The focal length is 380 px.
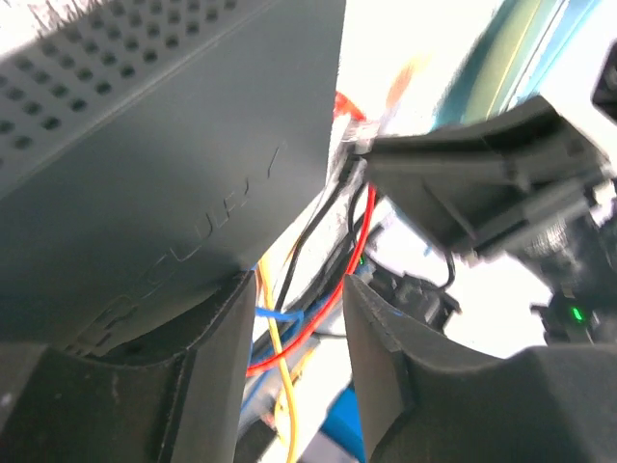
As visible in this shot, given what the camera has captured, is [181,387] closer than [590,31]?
Yes

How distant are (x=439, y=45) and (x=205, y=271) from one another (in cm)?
26.1

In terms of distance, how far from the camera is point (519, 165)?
0.690 feet

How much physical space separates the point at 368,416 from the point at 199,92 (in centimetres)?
8.5

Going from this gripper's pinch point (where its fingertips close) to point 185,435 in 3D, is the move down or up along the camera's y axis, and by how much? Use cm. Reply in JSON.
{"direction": "down", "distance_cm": 1.7}

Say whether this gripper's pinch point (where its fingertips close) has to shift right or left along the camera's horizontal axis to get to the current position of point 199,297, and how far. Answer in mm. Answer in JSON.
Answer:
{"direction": "left", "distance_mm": 34}

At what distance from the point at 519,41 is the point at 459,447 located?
0.45m

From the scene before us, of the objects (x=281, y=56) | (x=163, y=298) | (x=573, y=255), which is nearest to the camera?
(x=281, y=56)

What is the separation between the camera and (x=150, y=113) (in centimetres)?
6.6

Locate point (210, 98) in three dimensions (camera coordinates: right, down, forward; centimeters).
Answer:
(-1.8, -2.8, 7.7)

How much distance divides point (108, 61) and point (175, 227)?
0.138 feet

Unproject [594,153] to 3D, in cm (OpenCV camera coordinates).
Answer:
(15.4, -4.3, 19.7)

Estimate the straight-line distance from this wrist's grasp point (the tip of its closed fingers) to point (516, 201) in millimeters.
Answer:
151

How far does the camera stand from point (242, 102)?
8.7 cm

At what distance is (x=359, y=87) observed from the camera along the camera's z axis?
0.20 meters

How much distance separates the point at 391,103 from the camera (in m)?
0.27

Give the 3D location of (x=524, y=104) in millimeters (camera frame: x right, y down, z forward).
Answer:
(143, -83, 238)

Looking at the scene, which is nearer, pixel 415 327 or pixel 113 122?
pixel 113 122

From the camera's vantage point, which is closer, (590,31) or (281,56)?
(281,56)

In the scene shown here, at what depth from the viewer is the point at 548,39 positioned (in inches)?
15.77

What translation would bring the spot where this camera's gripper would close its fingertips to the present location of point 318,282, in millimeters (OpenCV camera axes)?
(21, 34, 273)

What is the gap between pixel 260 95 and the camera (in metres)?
0.09

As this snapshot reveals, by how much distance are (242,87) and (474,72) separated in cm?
43.0

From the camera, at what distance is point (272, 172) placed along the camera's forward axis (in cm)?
12.3

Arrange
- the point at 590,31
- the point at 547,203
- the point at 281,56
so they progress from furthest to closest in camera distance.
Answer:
the point at 590,31 > the point at 547,203 > the point at 281,56

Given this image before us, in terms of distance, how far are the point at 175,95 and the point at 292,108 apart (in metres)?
0.05

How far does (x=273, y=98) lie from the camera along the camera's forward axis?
97 mm
